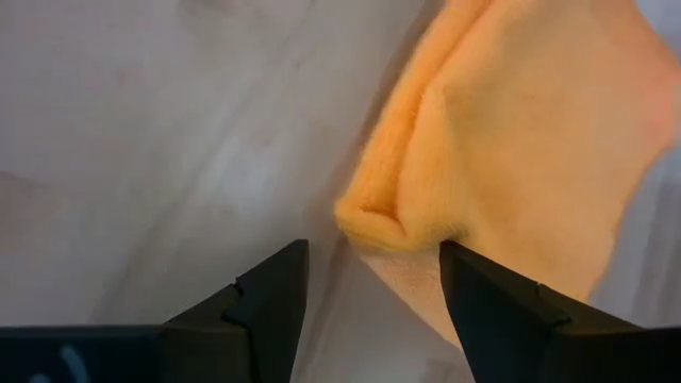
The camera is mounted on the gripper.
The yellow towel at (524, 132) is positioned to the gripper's right.
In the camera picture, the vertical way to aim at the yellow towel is up.
